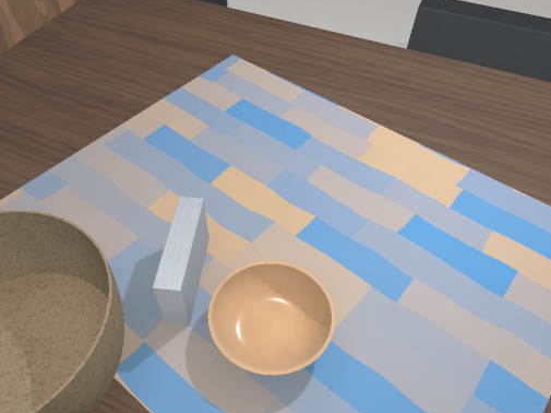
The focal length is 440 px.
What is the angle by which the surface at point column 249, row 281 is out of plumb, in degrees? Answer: 37
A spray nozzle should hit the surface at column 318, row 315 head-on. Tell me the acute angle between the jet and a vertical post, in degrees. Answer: 49
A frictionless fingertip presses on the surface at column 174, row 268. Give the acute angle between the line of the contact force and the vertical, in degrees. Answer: 0
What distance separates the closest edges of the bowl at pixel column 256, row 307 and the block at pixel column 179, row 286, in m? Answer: 0.02
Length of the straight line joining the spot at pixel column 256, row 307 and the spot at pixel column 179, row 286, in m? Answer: 0.09
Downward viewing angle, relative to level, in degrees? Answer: 48
